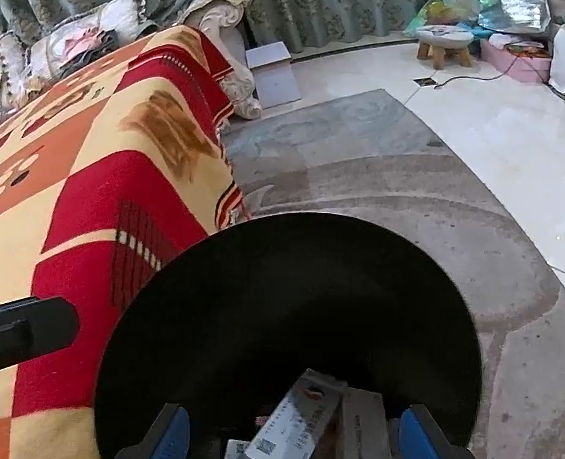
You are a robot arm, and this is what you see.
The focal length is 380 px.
For this image, determine the depth of point x=548, y=91.
a. 2.43 meters
b. 0.33 meters
c. 1.24 meters
d. 0.64 meters
c

Say which is nearer to the lens: point x=255, y=128 or point x=17, y=194.
a. point x=17, y=194
b. point x=255, y=128
a

What distance is point x=225, y=231 from the camera at?
a. 0.13 meters
b. 0.24 meters
b

Could you estimate how far point x=339, y=48 is from the camera?
a. 3.52 meters
b. 6.48 meters
c. 1.91 meters
c

Estimate how far point x=339, y=48 lies from point x=225, y=231 in the physical scene.
a. 1.05 meters
b. 1.99 meters
b

camera to point x=342, y=92 distance pls
a. 0.55 meters
b. 1.44 meters
c. 2.33 meters
d. 0.89 meters
b

Check whether the distance from the camera to point x=239, y=125 is below 0.82 meters.
a. No
b. Yes
a

